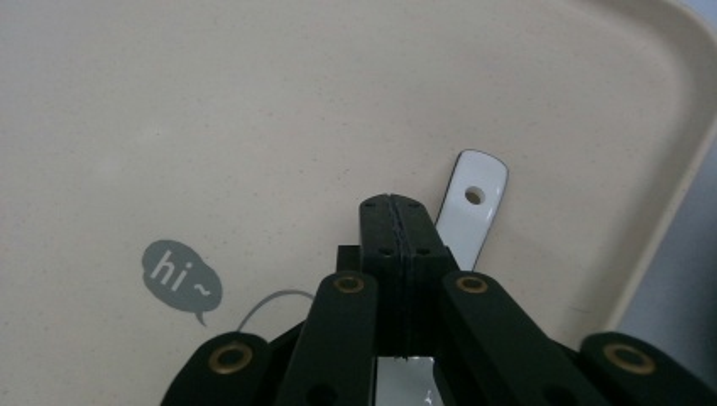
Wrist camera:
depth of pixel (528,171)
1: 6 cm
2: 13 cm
2
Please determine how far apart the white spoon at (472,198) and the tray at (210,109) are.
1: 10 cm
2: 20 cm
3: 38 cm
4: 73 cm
1
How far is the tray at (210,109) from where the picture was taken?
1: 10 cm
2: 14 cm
2
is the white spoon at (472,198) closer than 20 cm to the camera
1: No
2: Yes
2
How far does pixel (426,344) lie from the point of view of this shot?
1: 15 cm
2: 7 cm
2
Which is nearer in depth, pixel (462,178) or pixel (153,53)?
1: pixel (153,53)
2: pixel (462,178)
2
